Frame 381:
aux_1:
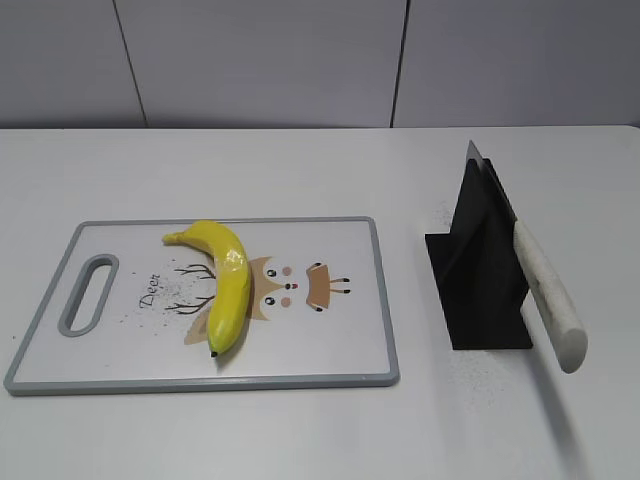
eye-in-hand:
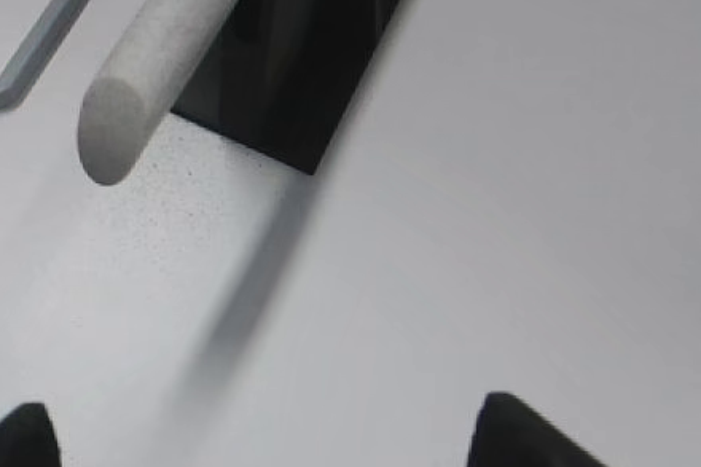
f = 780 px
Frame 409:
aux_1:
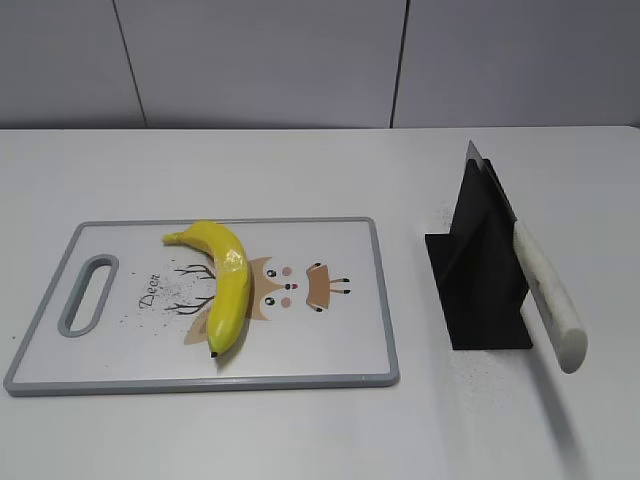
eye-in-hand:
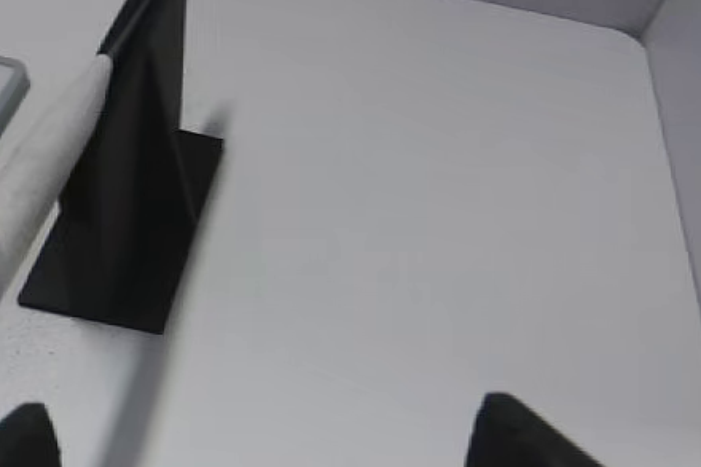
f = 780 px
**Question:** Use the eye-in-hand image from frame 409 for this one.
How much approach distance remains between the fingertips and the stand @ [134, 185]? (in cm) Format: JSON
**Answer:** {"answer_cm": 28.7}

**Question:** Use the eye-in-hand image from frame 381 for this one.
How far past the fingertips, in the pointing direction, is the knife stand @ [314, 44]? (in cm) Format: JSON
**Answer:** {"answer_cm": 27.8}

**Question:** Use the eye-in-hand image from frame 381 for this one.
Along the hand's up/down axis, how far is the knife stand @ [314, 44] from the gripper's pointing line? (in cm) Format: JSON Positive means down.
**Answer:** {"down_cm": -3.1}

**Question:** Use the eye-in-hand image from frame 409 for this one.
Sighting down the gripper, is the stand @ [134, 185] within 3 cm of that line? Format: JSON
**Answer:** {"answer": false}

